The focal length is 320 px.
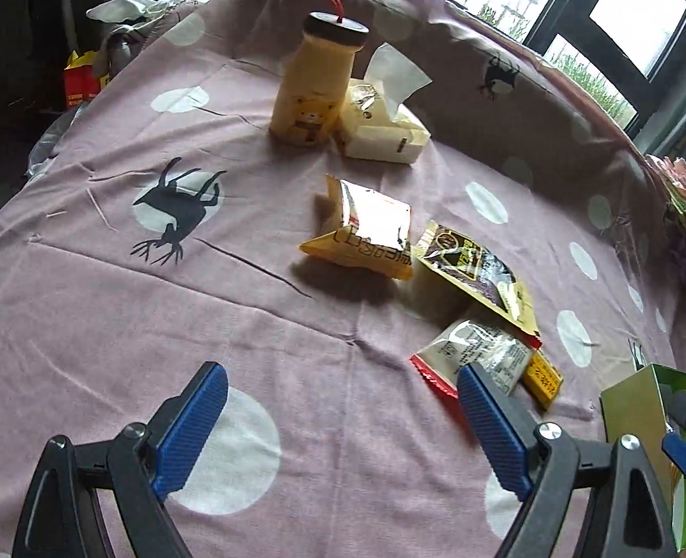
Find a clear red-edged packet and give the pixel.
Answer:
(473,356)

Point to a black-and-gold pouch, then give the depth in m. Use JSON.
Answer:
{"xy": [477, 268], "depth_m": 0.253}

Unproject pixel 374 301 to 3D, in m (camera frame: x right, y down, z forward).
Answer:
(0.022, 0.016, 0.222)

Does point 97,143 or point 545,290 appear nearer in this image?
point 97,143

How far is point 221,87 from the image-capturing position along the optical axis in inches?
12.74

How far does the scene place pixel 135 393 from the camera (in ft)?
0.433

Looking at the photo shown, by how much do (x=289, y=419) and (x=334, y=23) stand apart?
1.006ft

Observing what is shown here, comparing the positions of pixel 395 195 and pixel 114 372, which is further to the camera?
pixel 395 195

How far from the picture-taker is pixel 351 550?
0.118 m

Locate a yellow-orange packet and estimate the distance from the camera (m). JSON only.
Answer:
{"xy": [365, 234], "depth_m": 0.214}

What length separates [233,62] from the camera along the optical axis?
360mm

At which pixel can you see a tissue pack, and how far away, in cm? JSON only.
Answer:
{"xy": [383, 124], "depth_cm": 29.2}

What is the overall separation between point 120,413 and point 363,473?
135 millimetres

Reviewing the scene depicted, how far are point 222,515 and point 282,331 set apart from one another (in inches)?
4.46

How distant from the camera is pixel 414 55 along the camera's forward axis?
398 millimetres

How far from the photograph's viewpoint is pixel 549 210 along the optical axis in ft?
1.424

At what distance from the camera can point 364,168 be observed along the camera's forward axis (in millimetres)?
315

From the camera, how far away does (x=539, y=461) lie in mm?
61

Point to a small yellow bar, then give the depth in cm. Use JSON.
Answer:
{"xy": [541, 379], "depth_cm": 21.3}

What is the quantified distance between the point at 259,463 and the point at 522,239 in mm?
363

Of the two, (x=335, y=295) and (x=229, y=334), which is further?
(x=335, y=295)

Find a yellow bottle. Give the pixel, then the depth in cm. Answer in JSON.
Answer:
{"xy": [314, 94], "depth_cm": 26.4}

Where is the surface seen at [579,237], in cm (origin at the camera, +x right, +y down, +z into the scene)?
(39.9, -7.1, 42.0)
